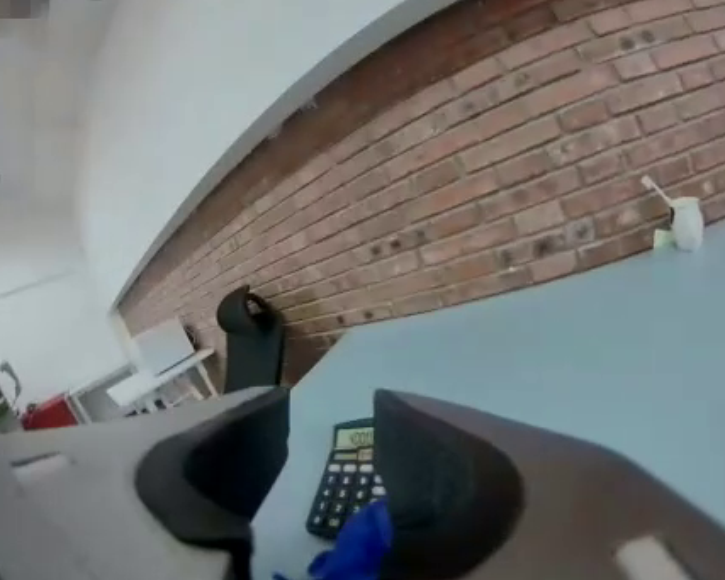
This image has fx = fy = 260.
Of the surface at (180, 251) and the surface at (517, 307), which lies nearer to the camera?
The surface at (517, 307).
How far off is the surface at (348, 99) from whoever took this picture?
Roughly 562 millimeters.
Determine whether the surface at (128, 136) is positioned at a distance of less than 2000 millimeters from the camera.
Yes.
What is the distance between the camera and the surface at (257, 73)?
Roughly 485 millimeters.
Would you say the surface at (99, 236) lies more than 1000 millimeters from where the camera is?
Yes.
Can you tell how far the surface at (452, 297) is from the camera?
Roughly 657 millimeters.
